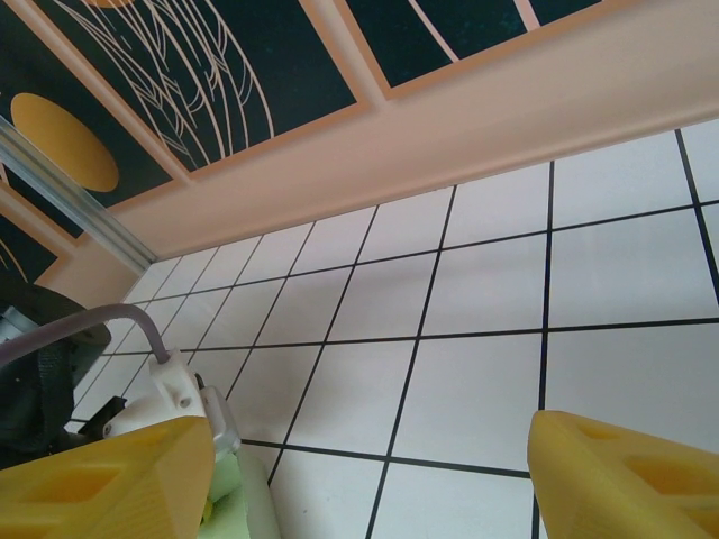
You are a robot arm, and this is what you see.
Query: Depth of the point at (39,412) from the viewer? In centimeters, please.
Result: It's about 22.0 cm away.
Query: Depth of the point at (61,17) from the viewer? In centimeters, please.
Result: It's about 51.8 cm away.
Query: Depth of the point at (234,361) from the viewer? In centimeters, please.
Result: It's about 47.6 cm away.
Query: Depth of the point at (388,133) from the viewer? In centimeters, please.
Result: It's about 50.0 cm away.
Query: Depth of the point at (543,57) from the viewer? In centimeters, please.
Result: It's about 39.2 cm away.
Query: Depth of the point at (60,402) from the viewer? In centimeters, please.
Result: It's about 22.8 cm away.
